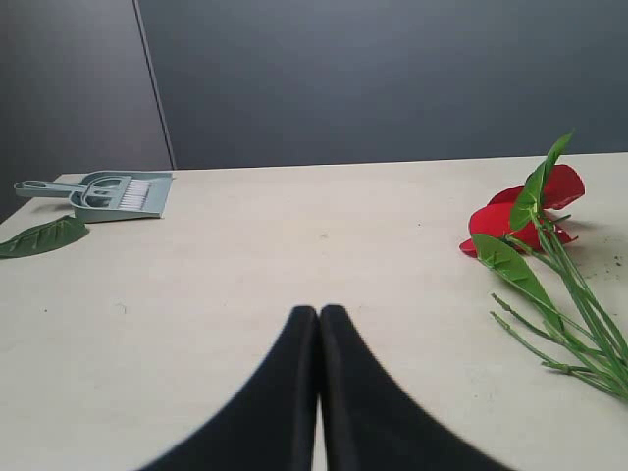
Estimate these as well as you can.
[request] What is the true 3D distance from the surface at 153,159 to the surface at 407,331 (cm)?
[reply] around 80.5 cm
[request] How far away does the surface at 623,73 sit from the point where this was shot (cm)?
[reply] around 85.6 cm
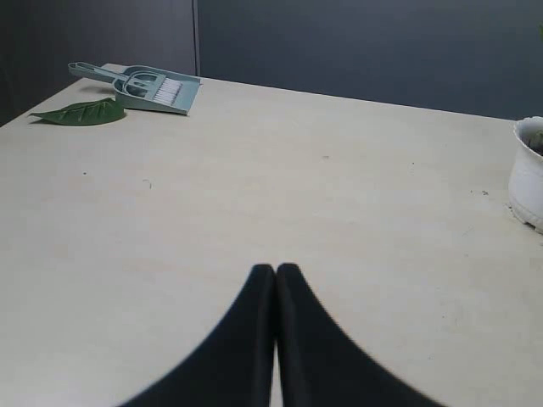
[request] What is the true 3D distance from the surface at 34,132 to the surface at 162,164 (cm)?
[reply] around 17.0 cm
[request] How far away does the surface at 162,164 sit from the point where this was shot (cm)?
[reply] around 47.0 cm
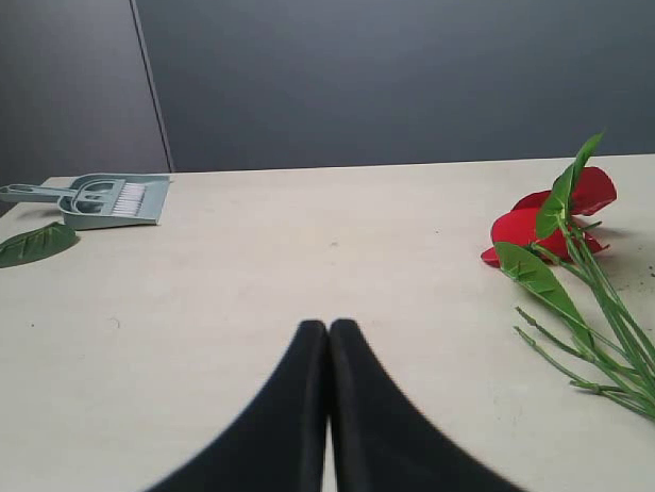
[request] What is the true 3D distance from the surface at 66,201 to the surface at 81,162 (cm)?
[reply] around 35.9 cm
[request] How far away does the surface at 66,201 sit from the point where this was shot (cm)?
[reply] around 59.8 cm
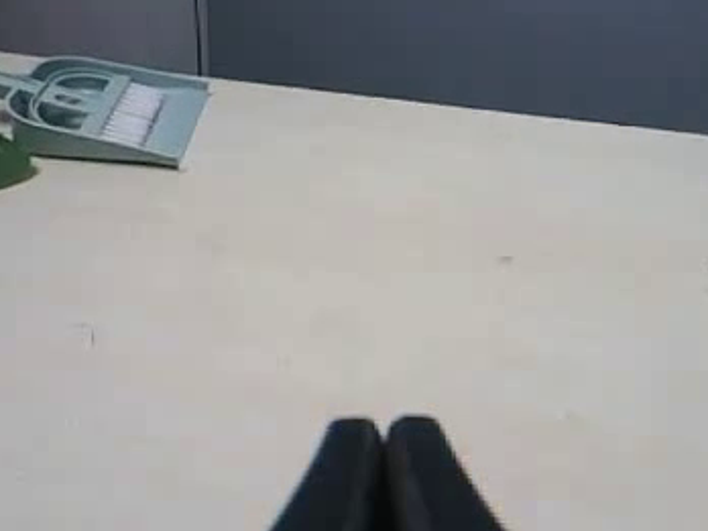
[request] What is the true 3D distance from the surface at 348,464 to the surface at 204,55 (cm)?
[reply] around 93.2 cm
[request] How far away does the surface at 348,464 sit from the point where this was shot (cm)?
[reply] around 10.2 cm
